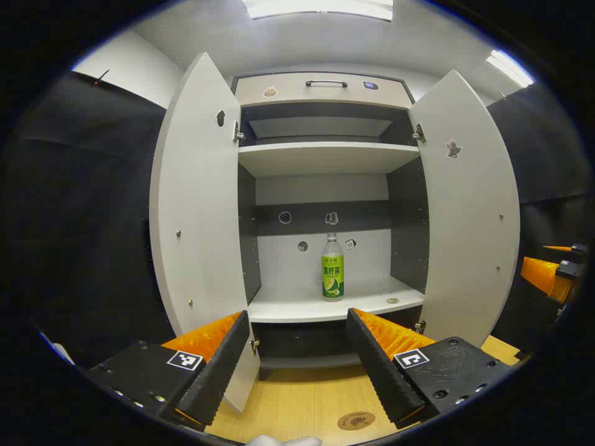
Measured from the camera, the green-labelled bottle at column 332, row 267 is 0.479 m away.
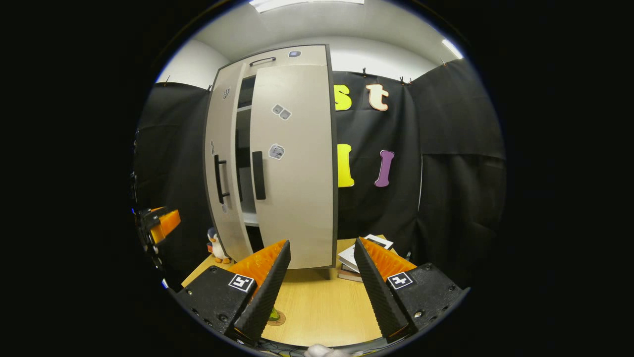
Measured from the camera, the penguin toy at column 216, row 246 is 0.620 m away.
